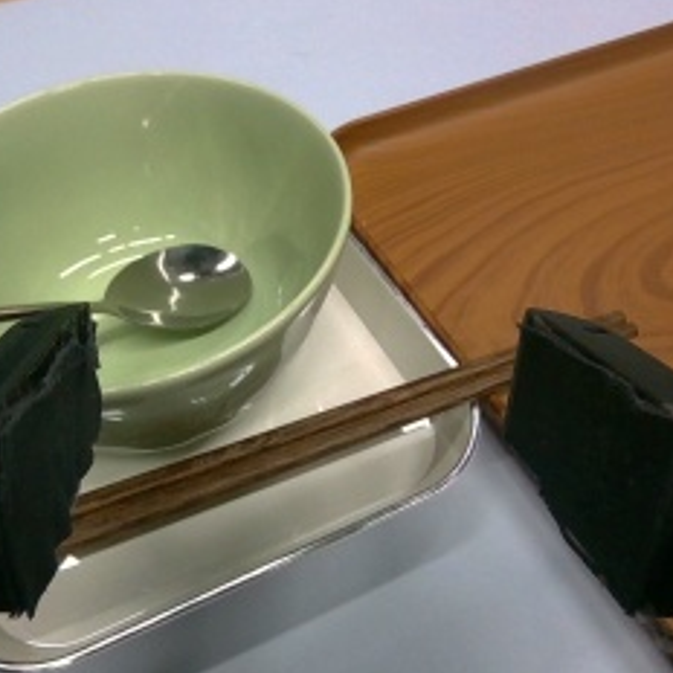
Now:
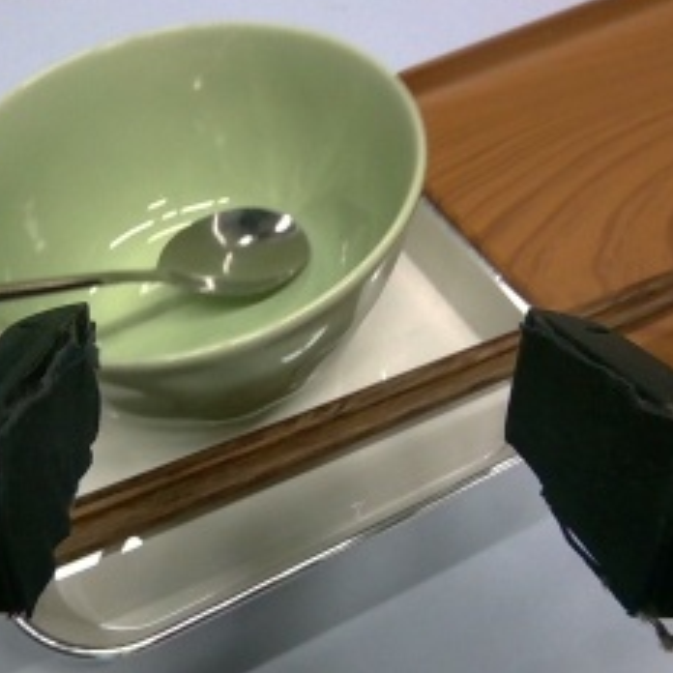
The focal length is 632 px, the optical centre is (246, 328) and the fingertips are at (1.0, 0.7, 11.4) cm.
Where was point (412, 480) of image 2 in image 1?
[333, 510]
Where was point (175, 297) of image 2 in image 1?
[119, 328]
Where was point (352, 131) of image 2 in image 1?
[293, 179]
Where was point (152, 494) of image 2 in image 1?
[83, 517]
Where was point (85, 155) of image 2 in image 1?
[38, 189]
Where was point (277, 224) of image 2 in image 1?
[220, 263]
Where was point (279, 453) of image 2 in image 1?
[206, 482]
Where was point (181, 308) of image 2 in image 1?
[124, 340]
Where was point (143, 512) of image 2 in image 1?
[77, 532]
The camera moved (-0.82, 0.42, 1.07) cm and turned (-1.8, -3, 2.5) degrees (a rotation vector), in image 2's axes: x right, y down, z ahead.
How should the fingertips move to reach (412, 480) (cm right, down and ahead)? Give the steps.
Match in image 1: (333, 510)
Lens distortion: small
Corrected for the turn = (333, 510) rotated by (1.8, 3, -2.5) degrees = (374, 486)
Shift in x = 374 − 412 = -38 px
Pixels from centre = 374 − 246 = 128 px
Depth = (focal length × move right − pixels from centre × move ahead) ÷ shift = (632 × (-0.82) − 128 × 1.07) ÷ (-38) = (-518.24 − 136.96) ÷ (-38) = -655.2 ÷ (-38) = 17.2 cm
Right of the camera = (x − centre x) × depth ÷ focal length = (412 − 246) × 17.2 ÷ 632 = 4.5 cm
Down from the camera = (y − centre y) × depth ÷ focal length = (480 − 328) × 17.2 ÷ 632 = 4.1 cm
From the fingertips = (right, down, depth) − fingertips = (4.5, 4.1, 17.2) − (1.0, 0.7, 11.4) = (3.5, 3.4, 5.8) cm
If I closed now, would that point be between the fingertips? no
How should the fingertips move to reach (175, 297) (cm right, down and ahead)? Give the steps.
Match in image 1: (119, 328)
Lens distortion: small
Corrected for the turn = (119, 328) rotated by (1.8, 3, -2.5) degrees = (153, 313)
Shift in x = 153 − 175 = -22 px
Pixels from centre = 153 − 246 = -93 px
Depth = (focal length × move right − pixels from centre × move ahead) ÷ shift = (632 × (-0.82) − (-93) × 1.07) ÷ (-22) = (-518.24 − (-99.51)) ÷ (-22) = -418.73 ÷ (-22) = 19.0 cm
Right of the camera = (x − centre x) × depth ÷ focal length = (175 − 246) × 19.0 ÷ 632 = -2.1 cm
Down from the camera = (y − centre y) × depth ÷ focal length = (297 − 328) × 19.0 ÷ 632 = -0.9 cm
From the fingertips = (right, down, depth) − fingertips = (-2.1, -0.9, 19.0) − (1.0, 0.7, 11.4) = (-3.1, -1.6, 7.6) cm
If I closed now, would that point be between the fingertips? no
